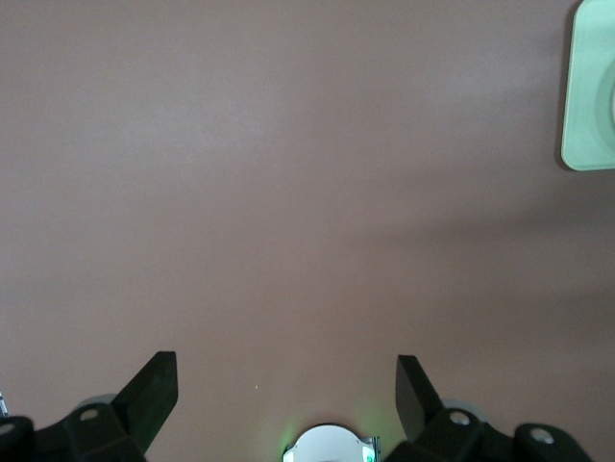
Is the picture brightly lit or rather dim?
It is rather dim, with soft, uneven light across the brownish surface.

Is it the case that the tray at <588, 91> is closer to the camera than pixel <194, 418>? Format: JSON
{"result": true}

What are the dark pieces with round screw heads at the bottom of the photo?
They look like the two fingers of the robot's gripper.

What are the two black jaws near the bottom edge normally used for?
Gripping and picking things up

